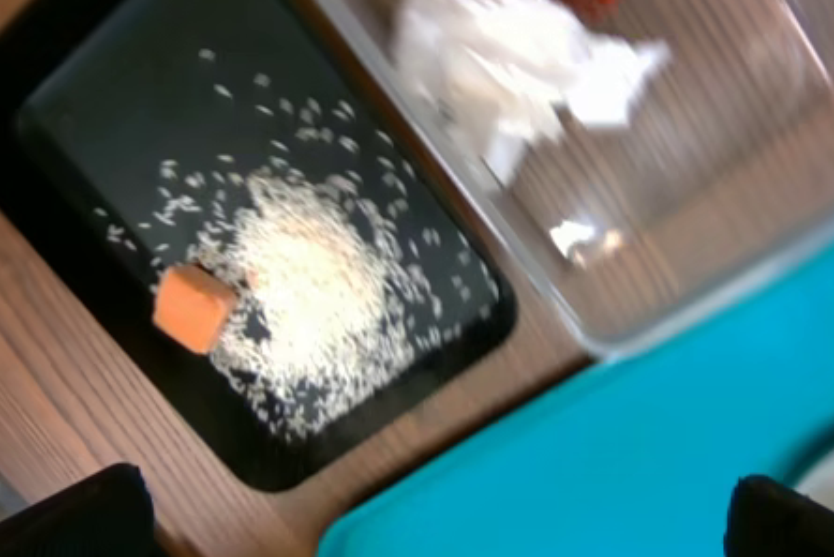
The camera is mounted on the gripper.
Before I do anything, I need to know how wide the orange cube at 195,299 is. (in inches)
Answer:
roughly 1.5 inches
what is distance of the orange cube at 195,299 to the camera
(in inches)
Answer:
The depth is 12.9 inches.
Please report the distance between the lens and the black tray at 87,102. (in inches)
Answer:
Roughly 12.9 inches.
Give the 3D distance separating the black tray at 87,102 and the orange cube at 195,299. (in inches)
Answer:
4.8 inches
